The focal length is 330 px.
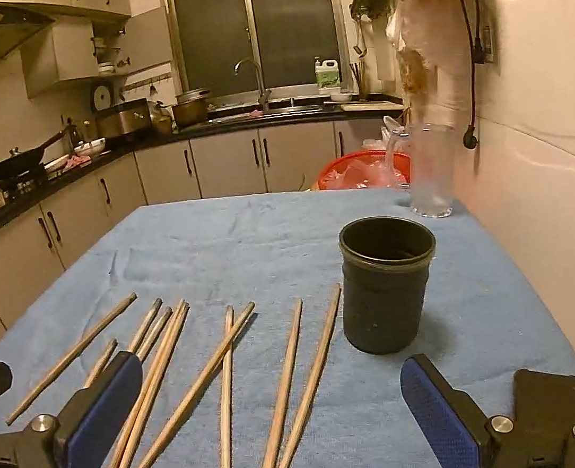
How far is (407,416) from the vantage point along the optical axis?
0.684 feet

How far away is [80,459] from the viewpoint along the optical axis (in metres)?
0.055

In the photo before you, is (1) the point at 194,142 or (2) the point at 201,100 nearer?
(1) the point at 194,142

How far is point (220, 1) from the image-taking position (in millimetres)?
1767

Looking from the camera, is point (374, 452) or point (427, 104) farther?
point (427, 104)

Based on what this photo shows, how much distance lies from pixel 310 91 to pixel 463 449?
2161 mm

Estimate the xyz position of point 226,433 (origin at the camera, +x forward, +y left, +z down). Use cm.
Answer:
(20.7, 4.4, 14.7)

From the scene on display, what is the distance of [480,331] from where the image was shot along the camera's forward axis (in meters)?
0.275

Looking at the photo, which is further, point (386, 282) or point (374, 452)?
point (386, 282)

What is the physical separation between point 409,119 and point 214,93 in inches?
54.12

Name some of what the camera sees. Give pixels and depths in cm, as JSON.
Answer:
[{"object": "dark cup", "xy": [385, 292], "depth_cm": 24.2}]

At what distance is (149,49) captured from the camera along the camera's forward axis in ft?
6.075

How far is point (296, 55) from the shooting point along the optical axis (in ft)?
6.309

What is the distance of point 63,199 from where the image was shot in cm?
111.8

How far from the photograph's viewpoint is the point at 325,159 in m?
1.564

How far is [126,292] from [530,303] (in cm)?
51.2

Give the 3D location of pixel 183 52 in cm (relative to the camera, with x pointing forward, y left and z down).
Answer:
(194.7, 70.1, -128.6)

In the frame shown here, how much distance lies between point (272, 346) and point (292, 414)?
0.080 meters
